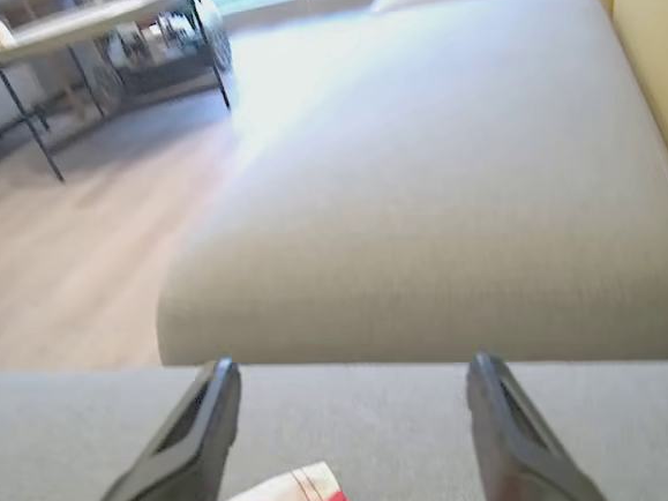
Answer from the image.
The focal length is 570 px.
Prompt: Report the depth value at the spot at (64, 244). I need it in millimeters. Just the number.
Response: 1538

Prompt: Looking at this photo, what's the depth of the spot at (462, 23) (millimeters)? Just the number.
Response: 1088

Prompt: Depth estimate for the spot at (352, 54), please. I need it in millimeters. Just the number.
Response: 1092

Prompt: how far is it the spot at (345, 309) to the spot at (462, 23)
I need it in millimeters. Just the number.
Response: 759

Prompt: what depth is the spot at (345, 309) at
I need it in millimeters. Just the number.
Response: 550

